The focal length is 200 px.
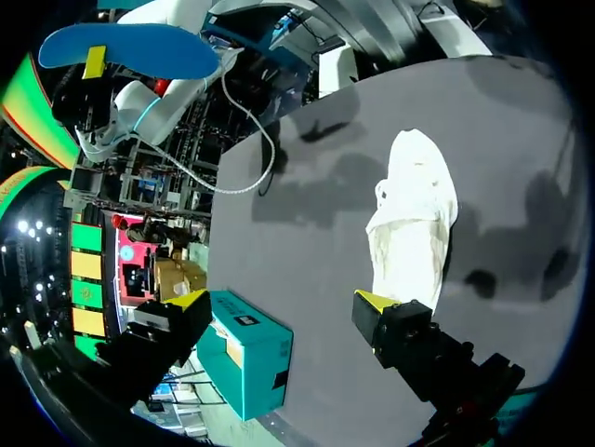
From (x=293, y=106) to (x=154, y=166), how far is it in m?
1.693

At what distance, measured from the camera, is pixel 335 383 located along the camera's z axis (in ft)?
1.035

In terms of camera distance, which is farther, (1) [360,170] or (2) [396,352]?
(1) [360,170]

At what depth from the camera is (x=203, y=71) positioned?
0.178 m

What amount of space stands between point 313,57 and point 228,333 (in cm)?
134.4

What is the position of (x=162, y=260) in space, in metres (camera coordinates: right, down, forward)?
(-2.415, 0.699, 3.078)

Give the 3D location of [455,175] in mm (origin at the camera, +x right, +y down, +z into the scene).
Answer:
(254, -73, 219)

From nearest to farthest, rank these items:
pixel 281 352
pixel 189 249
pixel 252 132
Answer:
pixel 281 352
pixel 252 132
pixel 189 249

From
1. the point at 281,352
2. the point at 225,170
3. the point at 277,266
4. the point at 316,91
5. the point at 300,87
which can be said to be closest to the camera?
the point at 281,352

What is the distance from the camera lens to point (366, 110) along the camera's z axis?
0.349 metres

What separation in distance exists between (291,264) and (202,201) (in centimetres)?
231.3

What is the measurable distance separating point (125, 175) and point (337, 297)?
241.6cm

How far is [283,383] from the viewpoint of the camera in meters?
0.404

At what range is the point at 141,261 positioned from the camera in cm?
453.3

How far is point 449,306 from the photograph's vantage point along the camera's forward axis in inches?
7.95

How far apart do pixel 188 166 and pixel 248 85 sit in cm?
168.9

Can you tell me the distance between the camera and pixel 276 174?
55.1cm

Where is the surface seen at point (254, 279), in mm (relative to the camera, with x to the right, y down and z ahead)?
(-112, 172, 574)

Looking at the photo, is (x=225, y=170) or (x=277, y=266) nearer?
(x=277, y=266)

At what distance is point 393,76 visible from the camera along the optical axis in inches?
11.64

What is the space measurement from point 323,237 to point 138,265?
627.5 centimetres

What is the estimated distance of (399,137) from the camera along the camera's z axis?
9.59 inches

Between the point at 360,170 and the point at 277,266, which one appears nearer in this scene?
the point at 360,170
